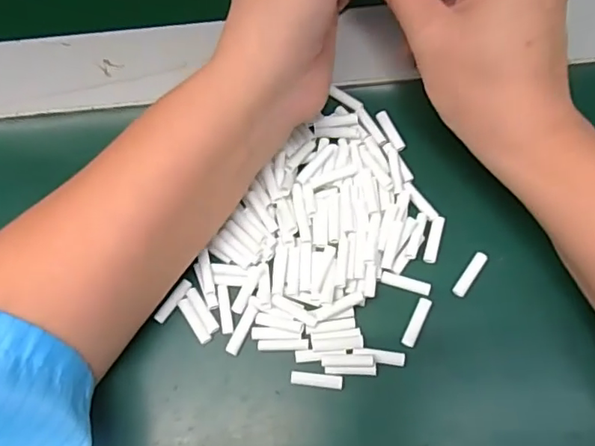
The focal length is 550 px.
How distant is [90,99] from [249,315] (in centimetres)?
14.9

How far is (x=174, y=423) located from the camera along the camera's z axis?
0.241 m

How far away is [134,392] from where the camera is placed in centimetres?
24.2

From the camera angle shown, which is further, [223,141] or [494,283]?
[494,283]

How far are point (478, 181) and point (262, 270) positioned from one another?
0.369ft

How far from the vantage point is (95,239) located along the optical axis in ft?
0.677

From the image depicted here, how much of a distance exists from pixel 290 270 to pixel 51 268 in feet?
0.332

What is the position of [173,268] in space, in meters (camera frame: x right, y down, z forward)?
(-0.054, 0.020, 0.238)

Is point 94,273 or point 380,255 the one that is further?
point 380,255

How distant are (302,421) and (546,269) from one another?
12.8 centimetres

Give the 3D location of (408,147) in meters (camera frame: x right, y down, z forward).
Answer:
(0.056, -0.038, 0.278)

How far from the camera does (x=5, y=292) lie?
0.638 feet

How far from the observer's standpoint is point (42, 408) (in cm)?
19.2

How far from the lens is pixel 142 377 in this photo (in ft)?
0.804

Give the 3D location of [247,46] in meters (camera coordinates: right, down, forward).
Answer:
(-0.020, -0.071, 0.222)

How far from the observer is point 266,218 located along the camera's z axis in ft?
0.860

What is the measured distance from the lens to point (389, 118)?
283 millimetres

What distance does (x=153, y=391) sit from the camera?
24.4 centimetres

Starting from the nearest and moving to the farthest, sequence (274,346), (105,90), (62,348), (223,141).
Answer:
1. (62,348)
2. (223,141)
3. (274,346)
4. (105,90)

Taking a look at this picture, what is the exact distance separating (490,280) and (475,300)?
0.012 meters

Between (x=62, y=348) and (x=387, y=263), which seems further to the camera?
(x=387, y=263)

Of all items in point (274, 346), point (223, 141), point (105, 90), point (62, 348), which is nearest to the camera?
point (62, 348)
